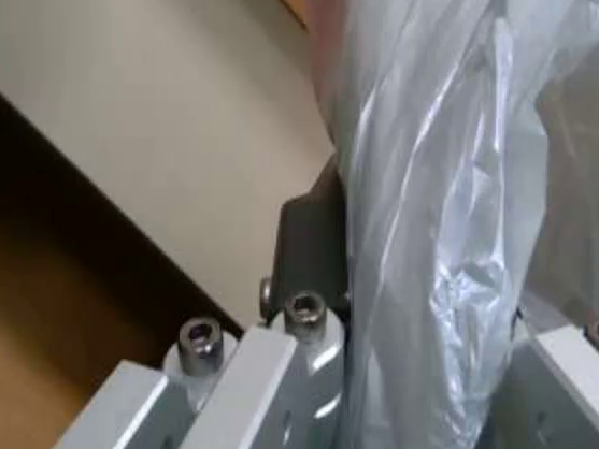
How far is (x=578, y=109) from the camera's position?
133 mm

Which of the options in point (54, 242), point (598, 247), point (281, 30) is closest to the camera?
point (598, 247)

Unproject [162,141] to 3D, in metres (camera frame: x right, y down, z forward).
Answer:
(-0.080, -0.037, 0.314)

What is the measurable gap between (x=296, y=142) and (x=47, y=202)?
1.339 feet

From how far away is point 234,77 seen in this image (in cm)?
29.8

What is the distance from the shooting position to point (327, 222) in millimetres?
121

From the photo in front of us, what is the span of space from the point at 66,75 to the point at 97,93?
19 mm

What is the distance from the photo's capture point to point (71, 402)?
0.496 m

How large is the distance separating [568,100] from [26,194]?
1.924 ft

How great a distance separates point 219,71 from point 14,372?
0.312 meters

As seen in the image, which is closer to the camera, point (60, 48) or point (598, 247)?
point (598, 247)

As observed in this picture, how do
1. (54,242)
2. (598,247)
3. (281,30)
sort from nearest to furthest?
(598,247) → (281,30) → (54,242)

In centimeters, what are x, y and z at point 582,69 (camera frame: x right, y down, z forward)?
(7.0, -2.9, 12.6)

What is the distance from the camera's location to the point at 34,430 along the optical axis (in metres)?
0.458

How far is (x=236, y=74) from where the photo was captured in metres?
0.297

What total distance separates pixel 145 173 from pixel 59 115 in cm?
5.5

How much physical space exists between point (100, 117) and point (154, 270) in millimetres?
375

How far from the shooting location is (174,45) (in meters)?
0.294

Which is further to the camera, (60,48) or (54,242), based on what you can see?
(54,242)

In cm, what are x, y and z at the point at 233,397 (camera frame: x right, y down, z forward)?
(-1.0, 1.9, 8.1)

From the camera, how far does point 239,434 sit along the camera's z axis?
2.96 inches

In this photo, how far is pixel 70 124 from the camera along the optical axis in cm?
31.4
